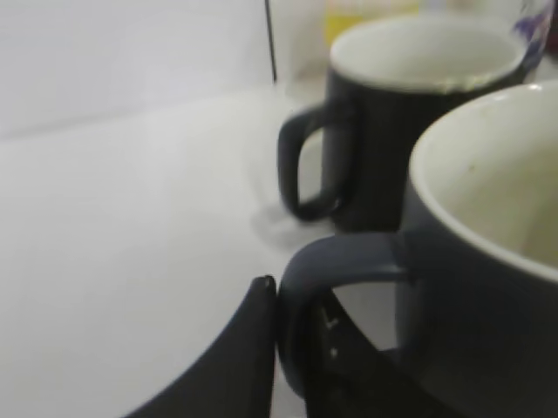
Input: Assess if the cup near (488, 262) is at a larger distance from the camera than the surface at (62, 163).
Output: no
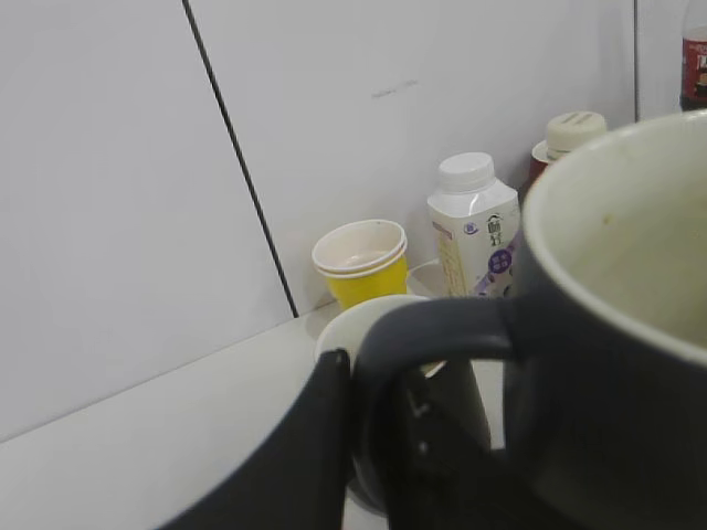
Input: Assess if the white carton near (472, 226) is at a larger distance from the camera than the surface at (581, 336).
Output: yes
